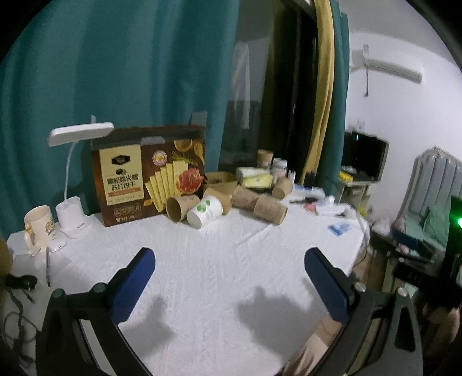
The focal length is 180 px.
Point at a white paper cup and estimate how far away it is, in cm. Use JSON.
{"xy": [209, 208], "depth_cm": 46.9}
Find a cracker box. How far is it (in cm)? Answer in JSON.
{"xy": [141, 167], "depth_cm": 42.1}
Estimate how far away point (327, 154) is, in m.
1.071
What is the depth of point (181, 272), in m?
0.325
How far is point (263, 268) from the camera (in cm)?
35.7
